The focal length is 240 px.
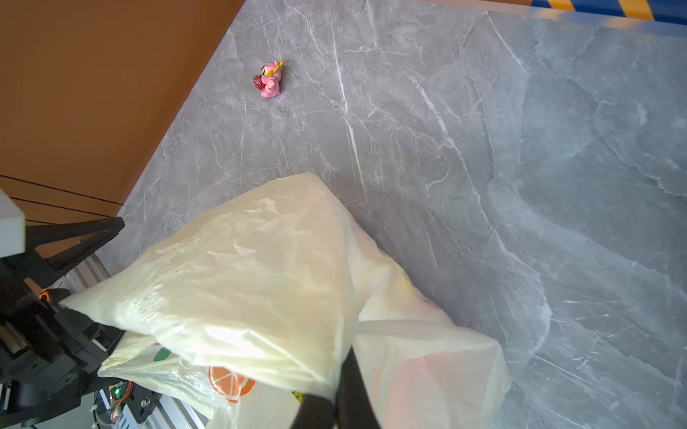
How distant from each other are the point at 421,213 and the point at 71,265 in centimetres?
36.0

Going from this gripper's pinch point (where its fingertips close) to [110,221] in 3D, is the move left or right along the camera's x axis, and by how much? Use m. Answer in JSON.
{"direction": "left", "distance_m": 0.221}

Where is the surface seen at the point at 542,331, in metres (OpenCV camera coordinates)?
(0.217, 0.123, 0.252)

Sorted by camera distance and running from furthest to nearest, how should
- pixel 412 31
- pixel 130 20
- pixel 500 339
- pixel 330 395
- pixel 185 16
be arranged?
pixel 185 16 → pixel 130 20 → pixel 412 31 → pixel 500 339 → pixel 330 395

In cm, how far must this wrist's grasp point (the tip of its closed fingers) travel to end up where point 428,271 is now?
24.0

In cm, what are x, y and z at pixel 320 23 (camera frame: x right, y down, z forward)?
(-3.0, -33.3, 46.7)

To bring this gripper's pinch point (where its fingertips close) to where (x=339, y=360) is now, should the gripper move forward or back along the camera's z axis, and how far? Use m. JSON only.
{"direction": "back", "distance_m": 0.018}

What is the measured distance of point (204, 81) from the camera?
551 millimetres

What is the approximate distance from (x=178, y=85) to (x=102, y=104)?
149mm

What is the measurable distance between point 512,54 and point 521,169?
6.27 inches

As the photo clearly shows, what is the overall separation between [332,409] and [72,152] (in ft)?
2.29

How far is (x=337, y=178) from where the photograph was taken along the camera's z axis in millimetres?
376

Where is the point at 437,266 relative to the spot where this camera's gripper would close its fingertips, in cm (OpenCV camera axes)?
(12.7, 1.9, 20.6)

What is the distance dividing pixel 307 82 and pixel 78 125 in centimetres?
46.4

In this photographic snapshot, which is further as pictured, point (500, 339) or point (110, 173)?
point (110, 173)

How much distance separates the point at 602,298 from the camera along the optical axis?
0.24 meters

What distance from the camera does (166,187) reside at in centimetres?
50.9

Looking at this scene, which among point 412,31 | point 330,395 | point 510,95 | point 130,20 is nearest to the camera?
point 330,395

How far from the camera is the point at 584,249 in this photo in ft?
0.84

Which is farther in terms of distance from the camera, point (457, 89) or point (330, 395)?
point (457, 89)

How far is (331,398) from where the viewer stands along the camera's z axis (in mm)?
65

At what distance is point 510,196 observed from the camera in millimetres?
292

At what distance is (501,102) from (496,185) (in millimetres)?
109

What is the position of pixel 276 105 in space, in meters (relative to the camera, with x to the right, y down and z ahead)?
(-0.113, -0.180, 0.456)

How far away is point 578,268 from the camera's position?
0.837 ft

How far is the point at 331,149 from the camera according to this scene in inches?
15.42

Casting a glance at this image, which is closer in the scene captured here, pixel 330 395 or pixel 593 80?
pixel 330 395
